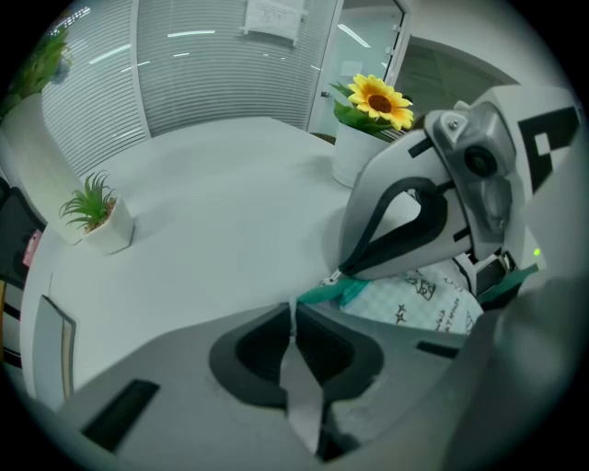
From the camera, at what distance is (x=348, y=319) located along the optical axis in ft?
0.248

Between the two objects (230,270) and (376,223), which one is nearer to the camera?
(376,223)

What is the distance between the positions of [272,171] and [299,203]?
0.307 feet

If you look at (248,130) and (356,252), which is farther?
(248,130)

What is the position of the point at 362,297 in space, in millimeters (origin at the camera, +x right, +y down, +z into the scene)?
(54, 48, 95)

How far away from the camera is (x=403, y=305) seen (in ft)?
0.282

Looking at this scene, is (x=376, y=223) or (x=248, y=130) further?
(x=248, y=130)

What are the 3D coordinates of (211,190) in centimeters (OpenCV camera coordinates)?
(-11.8, -6.5, 18.0)

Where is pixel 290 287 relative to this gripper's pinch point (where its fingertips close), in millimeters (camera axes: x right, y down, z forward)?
(-10, -7, 9)

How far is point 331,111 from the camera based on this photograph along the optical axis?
1.374 meters

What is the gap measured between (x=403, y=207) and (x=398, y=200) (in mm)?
22

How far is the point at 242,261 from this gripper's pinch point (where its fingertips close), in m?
0.064

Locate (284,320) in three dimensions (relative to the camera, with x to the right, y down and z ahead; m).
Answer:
(-0.005, 0.063, 0.094)

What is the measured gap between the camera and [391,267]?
0.089m

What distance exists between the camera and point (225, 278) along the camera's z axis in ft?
0.374

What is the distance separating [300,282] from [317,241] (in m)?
0.052

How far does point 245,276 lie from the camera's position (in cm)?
11.8

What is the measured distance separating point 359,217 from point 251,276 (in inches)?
3.94

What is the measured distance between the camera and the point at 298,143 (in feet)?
1.149

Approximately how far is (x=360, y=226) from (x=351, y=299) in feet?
0.182

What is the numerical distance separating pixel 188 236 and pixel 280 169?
18.7 cm

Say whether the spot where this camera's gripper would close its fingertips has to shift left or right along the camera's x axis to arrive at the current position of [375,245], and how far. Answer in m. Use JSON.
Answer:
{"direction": "right", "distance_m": 0.061}

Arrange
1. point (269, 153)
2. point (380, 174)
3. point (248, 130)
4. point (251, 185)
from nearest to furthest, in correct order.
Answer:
point (380, 174) → point (251, 185) → point (269, 153) → point (248, 130)

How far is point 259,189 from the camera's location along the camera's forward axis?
0.194 m

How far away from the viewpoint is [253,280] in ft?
0.386

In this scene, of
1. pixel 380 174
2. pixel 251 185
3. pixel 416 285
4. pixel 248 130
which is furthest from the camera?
pixel 248 130

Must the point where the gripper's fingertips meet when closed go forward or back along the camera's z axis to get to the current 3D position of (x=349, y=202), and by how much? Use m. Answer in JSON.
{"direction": "back", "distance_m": 0.021}
